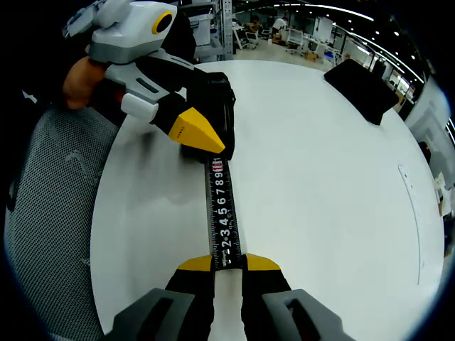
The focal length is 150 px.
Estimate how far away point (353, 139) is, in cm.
19.1
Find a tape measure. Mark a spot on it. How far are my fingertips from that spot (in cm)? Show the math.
Where the fingertips would meet: pixel (234, 248), depth ≈ 12.5 cm
Tape measure: pixel (226, 253), depth ≈ 10.5 cm
Forward = object depth - fingertip depth = 10.5 - 12.5 = -2.0 cm
Right of the fingertips ≈ -0.7 cm
Down from the fingertips ≈ -0.6 cm
Distance = sqrt(forward^2 + right^2 + down^2) = sqrt((-2.0)^2 + (-0.7)^2 + (-0.6)^2) = 2.2 cm
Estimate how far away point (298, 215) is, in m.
0.14
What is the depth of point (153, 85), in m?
0.11
